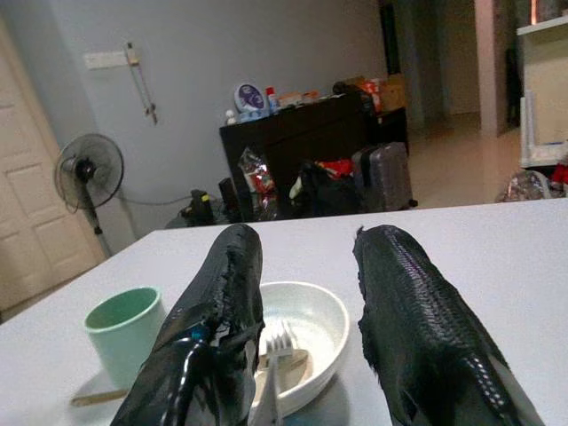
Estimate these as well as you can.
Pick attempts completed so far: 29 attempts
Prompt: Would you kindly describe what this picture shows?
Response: Two dark gripper fingers reach over a white table holding a light green cup and a white bowl with a fork in it, with a fan, a dark cabinet and a suitcase in the room behind.

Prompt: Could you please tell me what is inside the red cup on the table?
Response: The cup on the table is actually light green rather than red, and its contents can't be seen from here.

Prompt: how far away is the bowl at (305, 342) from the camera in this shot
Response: 0.345 m

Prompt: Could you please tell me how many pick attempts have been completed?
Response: 29 attempts

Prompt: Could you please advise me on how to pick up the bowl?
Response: Please grip it gently by the rim and keep it level so that nothing inside slides out.

